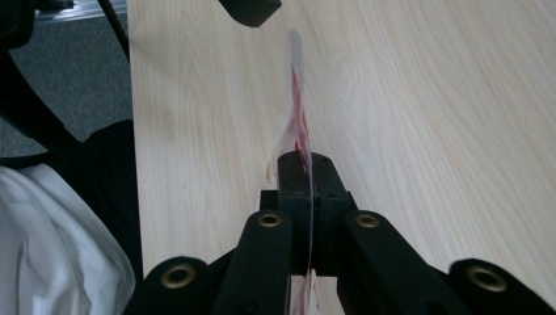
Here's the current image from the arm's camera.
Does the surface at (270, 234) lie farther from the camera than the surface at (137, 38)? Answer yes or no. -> no
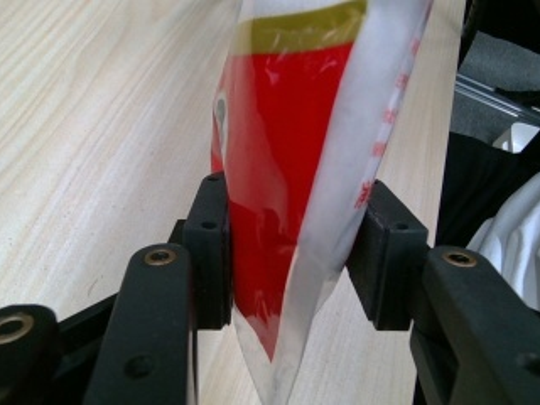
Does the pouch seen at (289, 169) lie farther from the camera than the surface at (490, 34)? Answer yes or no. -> no
